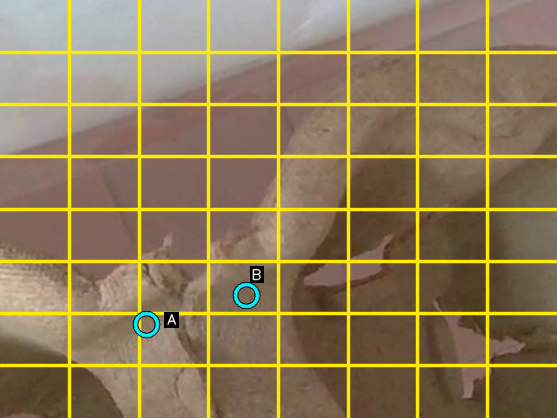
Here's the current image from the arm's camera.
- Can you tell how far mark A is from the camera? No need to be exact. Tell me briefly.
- That's 0.08 m.
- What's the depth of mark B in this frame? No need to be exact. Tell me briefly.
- Close to 0.08 m.
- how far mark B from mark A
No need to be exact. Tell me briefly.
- It comes to 0.01 m.
